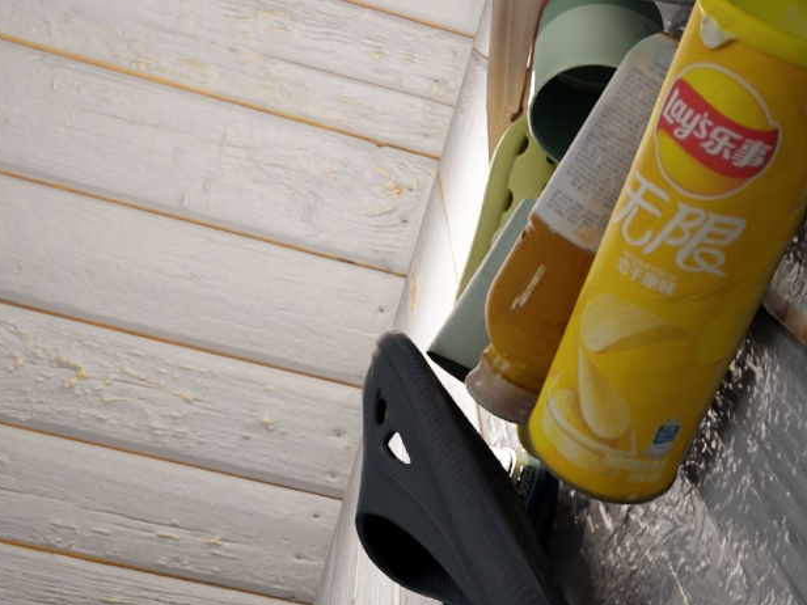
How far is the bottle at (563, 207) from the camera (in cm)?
55.2
